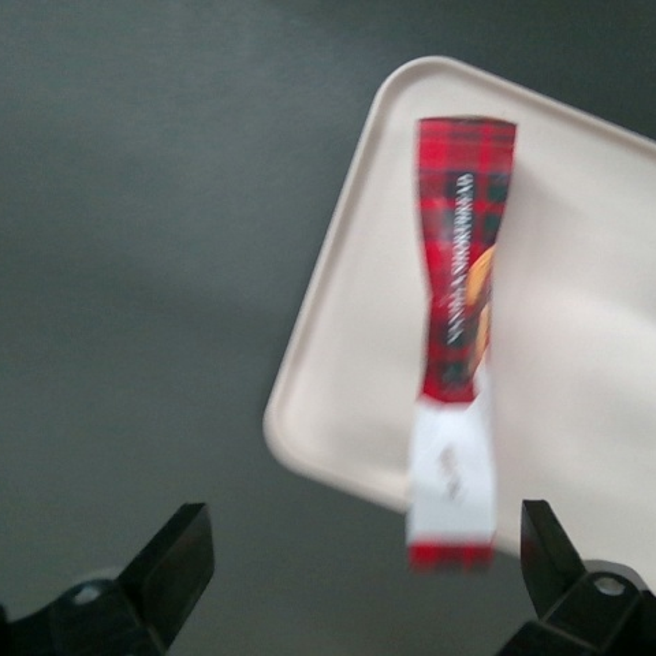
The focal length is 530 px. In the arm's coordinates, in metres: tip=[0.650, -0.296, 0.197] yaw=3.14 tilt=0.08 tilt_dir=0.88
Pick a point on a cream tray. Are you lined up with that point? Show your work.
Cream tray: at (644, 343)
Where the gripper would land: (395, 352)
Gap right in the image ≈ 0.156 m
Gap up in the image ≈ 0.007 m
Image right, in the arm's axes = (cos(yaw), sin(yaw)) = (cos(3.14), sin(3.14)) = (-1.000, 0.002)
Image up, in the arm's axes = (-sin(yaw), cos(yaw)) = (-0.002, -1.000)
Move = gap right × image right + gap up × image up = 0.156 × (-1.000, 0.002) + 0.007 × (-0.002, -1.000) = (-0.156, -0.007) m
Goal = tip + move = (0.650, -0.296) + (-0.156, -0.007) = (0.494, -0.303) m
Length of the move = √((-0.156)² + (-0.007)²) = 0.156 m
Lined up (within 0.02 m)? 0.156 ≥ 0.02, so no
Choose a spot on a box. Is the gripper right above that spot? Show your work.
Box: at (465, 274)
Where the gripper would land: (395, 352)
Gap right in the image ≈ 0.041 m
Gap up in the image ≈ 0.056 m
Image right, in the arm's axes = (cos(yaw), sin(yaw)) = (cos(3.14), sin(3.14)) = (-1.000, 0.002)
Image up, in the arm's axes = (-sin(yaw), cos(yaw)) = (-0.002, -1.000)
Move = gap right × image right + gap up × image up = 0.041 × (-1.000, 0.002) + 0.056 × (-0.002, -1.000) = (-0.041, -0.056) m
Goal = tip + move = (0.650, -0.296) + (-0.041, -0.056) = (0.609, -0.352) m
Length of the move = √((-0.041)² + (-0.056)²) = 0.069 m
Lined up (within 0.02 m)? 0.069 ≥ 0.02, so no
